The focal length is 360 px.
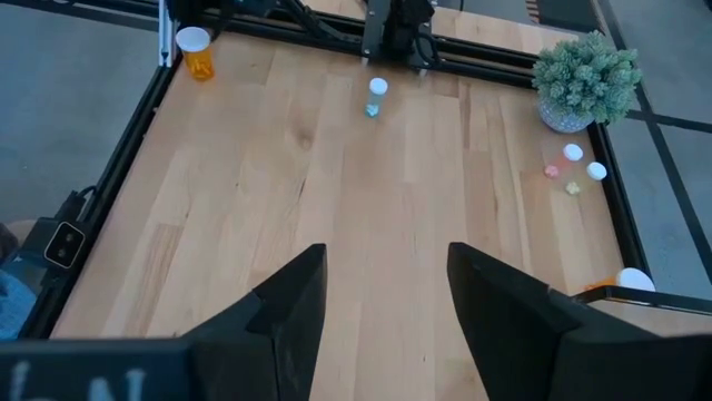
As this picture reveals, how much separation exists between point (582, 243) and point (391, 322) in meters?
0.319

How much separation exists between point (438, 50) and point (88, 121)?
1418 millimetres

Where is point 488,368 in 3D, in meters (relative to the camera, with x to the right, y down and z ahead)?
(0.031, 0.039, 0.082)

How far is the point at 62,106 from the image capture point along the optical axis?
142.5cm

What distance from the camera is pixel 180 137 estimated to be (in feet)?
1.698

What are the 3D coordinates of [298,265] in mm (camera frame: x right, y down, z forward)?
(-13, 15, 86)

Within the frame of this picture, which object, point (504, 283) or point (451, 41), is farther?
point (451, 41)

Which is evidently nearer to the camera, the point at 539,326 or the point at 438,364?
the point at 539,326

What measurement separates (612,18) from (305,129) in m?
2.794

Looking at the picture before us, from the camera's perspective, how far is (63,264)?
15.47 inches

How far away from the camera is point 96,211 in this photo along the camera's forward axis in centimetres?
44.5

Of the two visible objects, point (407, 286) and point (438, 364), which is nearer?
point (438, 364)

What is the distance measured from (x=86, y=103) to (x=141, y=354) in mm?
1820

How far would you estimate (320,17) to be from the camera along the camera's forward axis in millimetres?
652

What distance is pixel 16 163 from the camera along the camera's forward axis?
1287 millimetres

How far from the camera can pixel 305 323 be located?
74mm

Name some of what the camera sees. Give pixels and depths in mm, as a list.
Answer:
- small green bottle [378, 95]: 541 mm

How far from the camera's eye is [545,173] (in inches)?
22.78
